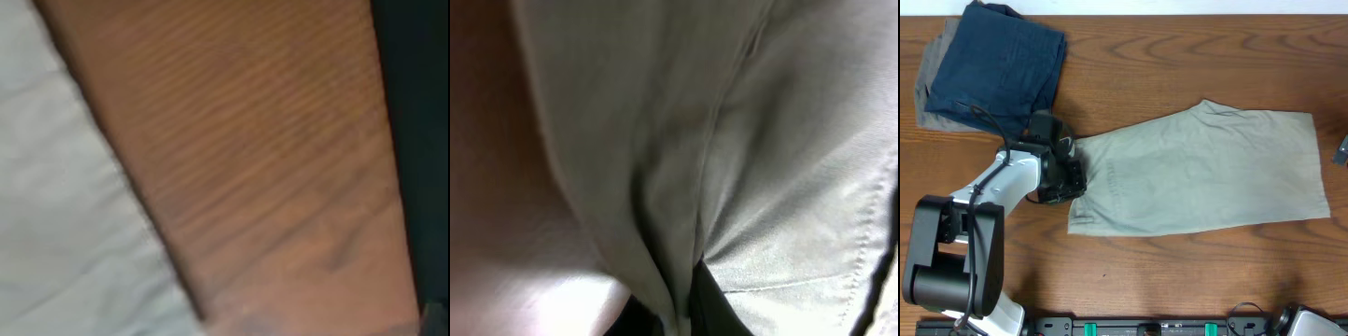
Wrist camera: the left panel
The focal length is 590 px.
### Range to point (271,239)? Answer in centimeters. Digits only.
29.1

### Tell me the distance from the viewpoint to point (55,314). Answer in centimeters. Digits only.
28.0

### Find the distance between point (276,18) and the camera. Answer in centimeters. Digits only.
28.8

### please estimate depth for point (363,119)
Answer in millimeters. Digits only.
294

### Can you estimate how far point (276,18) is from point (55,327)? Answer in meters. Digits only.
0.183

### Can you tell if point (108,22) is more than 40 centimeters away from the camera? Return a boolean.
False

